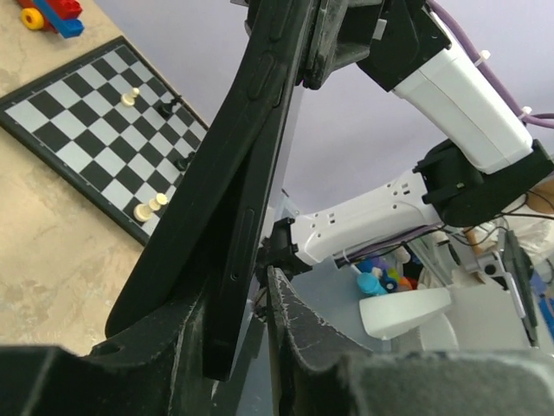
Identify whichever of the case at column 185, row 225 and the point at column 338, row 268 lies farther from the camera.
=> the point at column 338, row 268
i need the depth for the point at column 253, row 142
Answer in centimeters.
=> about 9.4 cm
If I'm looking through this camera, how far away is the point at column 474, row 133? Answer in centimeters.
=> about 36.9 cm
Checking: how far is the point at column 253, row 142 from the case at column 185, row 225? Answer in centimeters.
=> about 2.7 cm
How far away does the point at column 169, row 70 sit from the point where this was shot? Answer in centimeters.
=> about 73.9 cm
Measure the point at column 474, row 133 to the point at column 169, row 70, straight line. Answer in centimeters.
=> about 58.9 cm
